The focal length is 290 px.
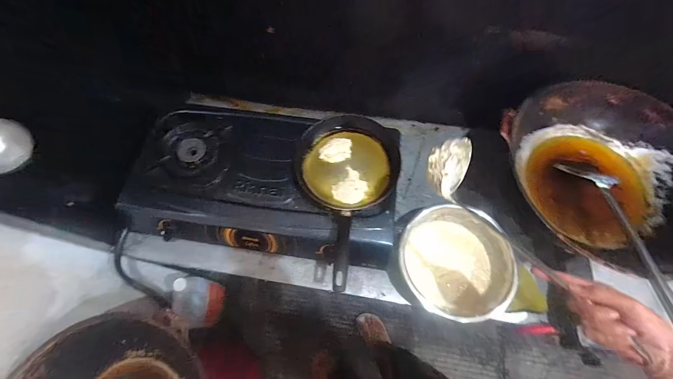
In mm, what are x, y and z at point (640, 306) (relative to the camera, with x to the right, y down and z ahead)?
(343, 132, 327)

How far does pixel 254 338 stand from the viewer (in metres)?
1.274

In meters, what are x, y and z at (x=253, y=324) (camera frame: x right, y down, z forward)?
(-0.370, 0.603, 1.293)

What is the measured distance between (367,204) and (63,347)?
764mm

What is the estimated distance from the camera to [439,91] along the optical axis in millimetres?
910

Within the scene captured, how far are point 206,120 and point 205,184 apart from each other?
0.173 m

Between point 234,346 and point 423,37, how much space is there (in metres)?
1.381

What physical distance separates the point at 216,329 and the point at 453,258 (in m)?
1.026

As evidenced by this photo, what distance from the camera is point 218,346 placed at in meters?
1.223

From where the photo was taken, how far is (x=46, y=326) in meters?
0.679

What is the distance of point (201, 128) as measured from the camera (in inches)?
30.78

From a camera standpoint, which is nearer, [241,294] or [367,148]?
[367,148]

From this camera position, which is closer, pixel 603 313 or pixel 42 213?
pixel 603 313

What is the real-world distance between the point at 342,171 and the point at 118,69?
1.906 ft

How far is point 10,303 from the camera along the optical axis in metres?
0.604

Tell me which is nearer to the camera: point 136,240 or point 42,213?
point 42,213

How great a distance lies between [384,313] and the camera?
132.8 cm

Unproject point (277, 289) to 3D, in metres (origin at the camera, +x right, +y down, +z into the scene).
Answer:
(-0.274, 0.465, 1.346)

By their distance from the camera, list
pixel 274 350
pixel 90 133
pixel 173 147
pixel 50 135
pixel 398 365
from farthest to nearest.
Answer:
1. pixel 274 350
2. pixel 398 365
3. pixel 173 147
4. pixel 90 133
5. pixel 50 135

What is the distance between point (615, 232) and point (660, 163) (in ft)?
0.752

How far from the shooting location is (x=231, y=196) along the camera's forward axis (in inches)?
29.50

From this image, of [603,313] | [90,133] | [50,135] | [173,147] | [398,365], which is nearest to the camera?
[603,313]

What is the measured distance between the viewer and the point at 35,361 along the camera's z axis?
24.49 inches
